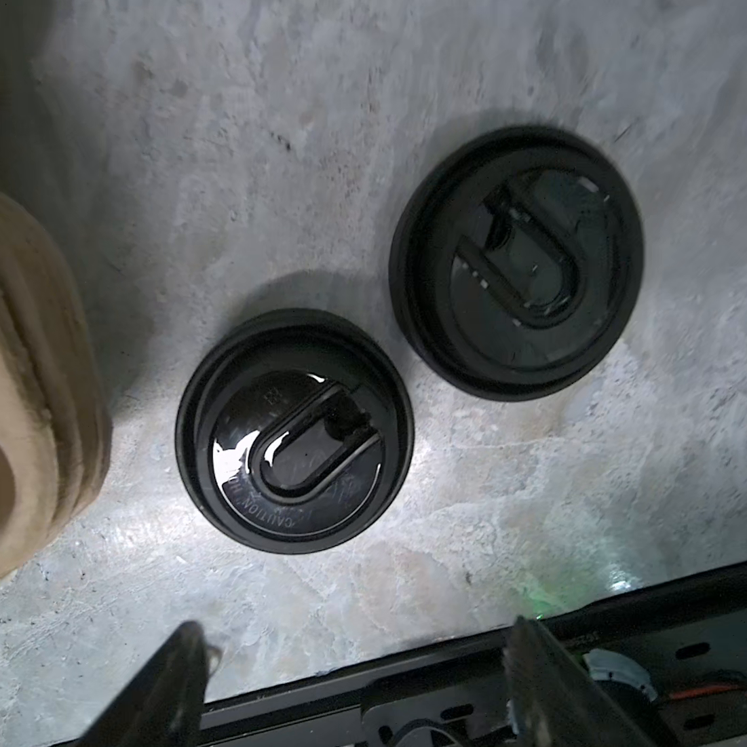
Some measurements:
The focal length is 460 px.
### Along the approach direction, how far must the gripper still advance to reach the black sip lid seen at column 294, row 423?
75 mm

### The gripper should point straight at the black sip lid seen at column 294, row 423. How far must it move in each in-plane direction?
19 mm left / 5 mm up

